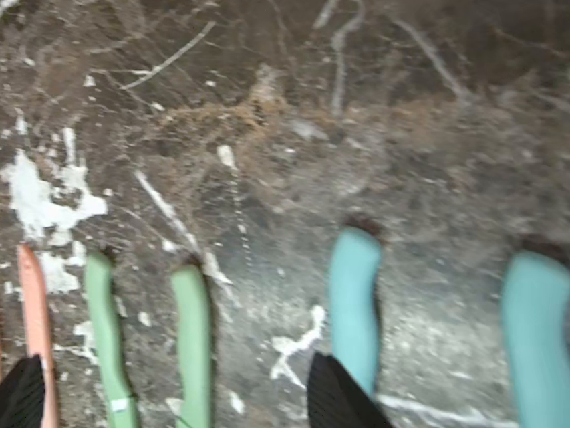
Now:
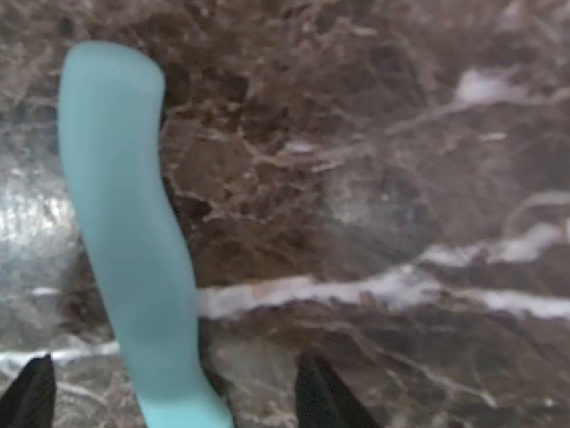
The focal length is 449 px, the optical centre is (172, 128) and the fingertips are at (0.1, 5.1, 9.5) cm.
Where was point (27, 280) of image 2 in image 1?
[451, 365]
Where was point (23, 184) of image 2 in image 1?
[463, 311]
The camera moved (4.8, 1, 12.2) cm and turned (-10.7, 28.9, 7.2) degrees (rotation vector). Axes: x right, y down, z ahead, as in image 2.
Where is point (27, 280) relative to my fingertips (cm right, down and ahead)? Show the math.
In image 1: (451, 365)
Lens distortion: small
Without the rotation = (451, 365) rotated by (10.7, -28.9, -7.2) degrees = (203, 223)
Disparity in x = 203 - 27 = 176 px
Pixels from centre = 203 - 172 = 31 px
Depth = (focal length · move right - pixels from centre · move ahead) / disparity = (449 · 4.8 - 31 · 12.2) / 176 = (2155.2 - 378.2) / 176 = 1777 / 176 = 10.1 cm
Right of the camera ≈ -3.3 cm
Down from the camera ≈ 3.2 cm
Offset = (right, down, depth) - fingertips = (-3.3, 3.2, 10.1) - (0.1, 5.1, 9.5) = (-3.4, -1.9, 0.6) cm
Would the fingertips close on that exact spot? maybe
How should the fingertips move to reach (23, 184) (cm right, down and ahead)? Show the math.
In image 1: (463, 311)
Lens distortion: small
Without the rotation = (463, 311) rotated by (10.7, -28.9, -7.2) degrees = (209, 180)
Disparity in x = 209 - 23 = 186 px
Pixels from centre = 209 - 172 = 37 px
Depth = (focal length · move right - pixels from centre · move ahead) / disparity = (449 · 4.8 - 37 · 12.2) / 186 = (2155.2 - 451.4) / 186 = 1703.8 / 186 = 9.2 cm
Right of the camera = (x - centre x) · depth / focal length = (23 - 172) · 9.2 / 449 = -3.1 cm
Down from the camera = (y - centre y) · depth / focal length = (184 - 128) · 9.2 / 449 = 1.1 cm
Offset = (right, down, depth) - fingertips = (-3.1, 1.1, 9.2) - (0.1, 5.1, 9.5) = (-3.2, -4.0, -0.3) cm
Would the fingertips close on that exact spot? no
